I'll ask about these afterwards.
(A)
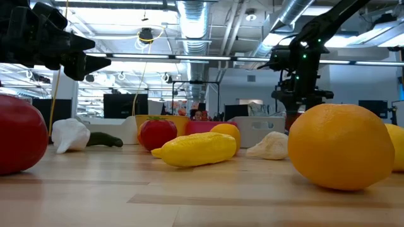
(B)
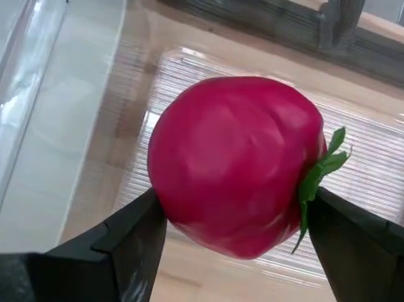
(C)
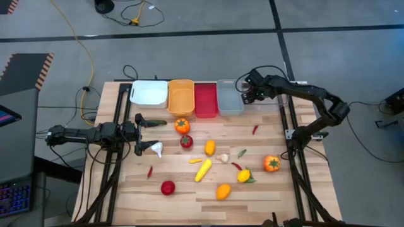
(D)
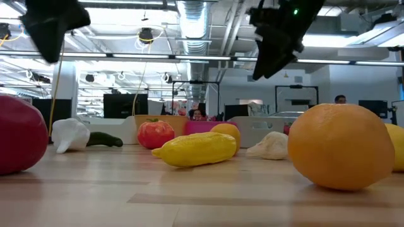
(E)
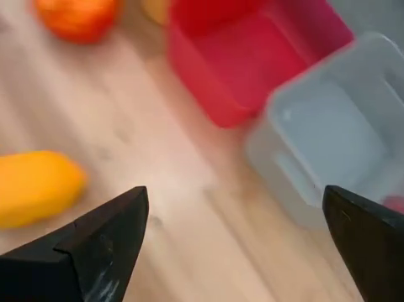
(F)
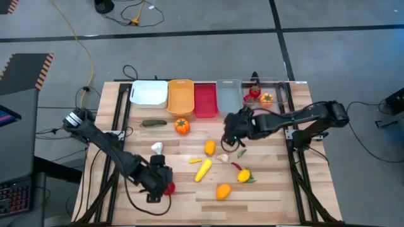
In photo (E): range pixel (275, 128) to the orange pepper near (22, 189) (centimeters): 18.7
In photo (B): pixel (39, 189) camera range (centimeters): 17.3
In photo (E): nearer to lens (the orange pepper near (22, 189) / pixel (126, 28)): orange pepper near (22, 189)
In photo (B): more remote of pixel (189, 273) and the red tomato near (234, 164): pixel (189, 273)
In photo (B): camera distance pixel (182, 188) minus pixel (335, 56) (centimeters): -9.3
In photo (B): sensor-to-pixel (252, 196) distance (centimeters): 7.8
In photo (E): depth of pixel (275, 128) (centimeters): 21.7
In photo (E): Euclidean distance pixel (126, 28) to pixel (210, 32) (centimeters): 9.4
